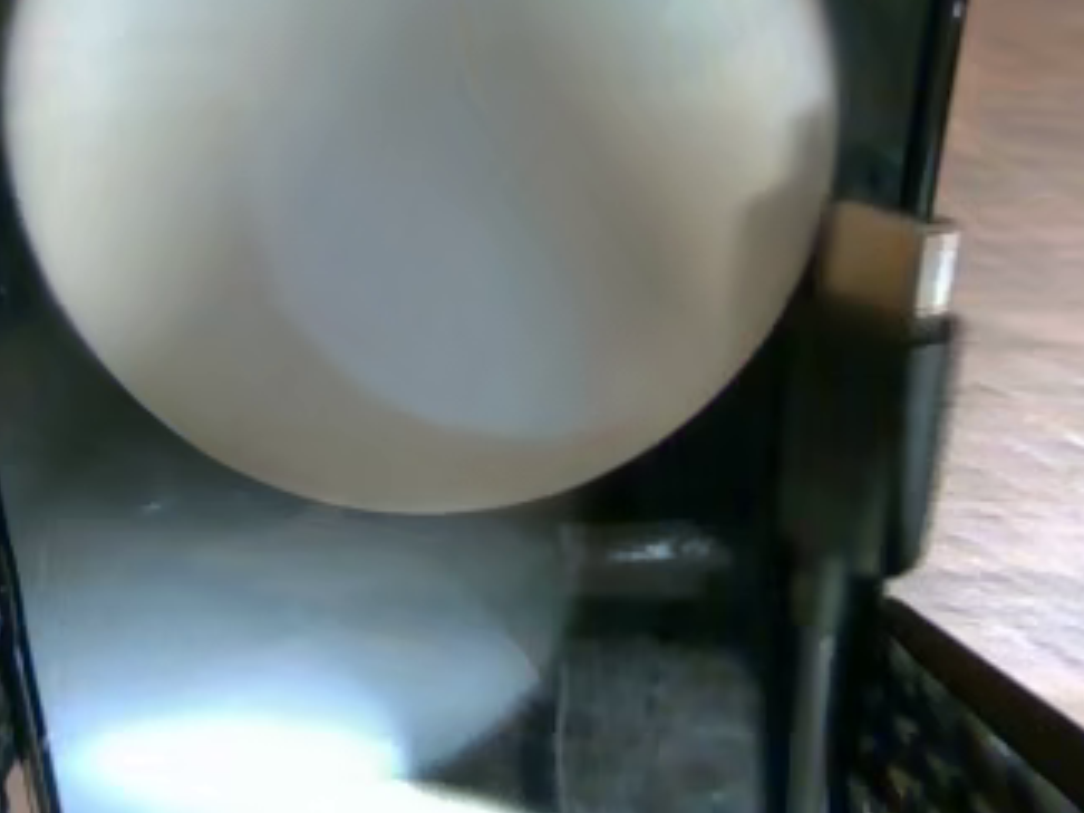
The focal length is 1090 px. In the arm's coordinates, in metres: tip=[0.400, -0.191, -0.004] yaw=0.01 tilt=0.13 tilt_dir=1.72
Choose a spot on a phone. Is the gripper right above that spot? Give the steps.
Phone: pixel (269, 647)
Spot straight below the gripper: (434, 651)
Error right in the image ≈ -0.014 m
Error up in the image ≈ 0.003 m
Image right, in the arm's axes = (cos(yaw), sin(yaw)) = (cos(0.01), sin(0.01)) = (1.000, 0.010)
Image up, in the arm's axes = (-sin(yaw), cos(yaw)) = (-0.010, 1.000)
Move = error right * image right + error up * image up = -0.014 * (1.000, 0.010) + 0.003 * (-0.010, 1.000) = (-0.014, 0.003) m
Goal = tip + move = (0.400, -0.191) + (-0.014, 0.003) = (0.386, -0.188) m
Length of the move = sqrt((-0.014)^2 + 0.003^2) = 0.014 m
Lined up (within 0.02 m)? 0.014 < 0.02, so yes
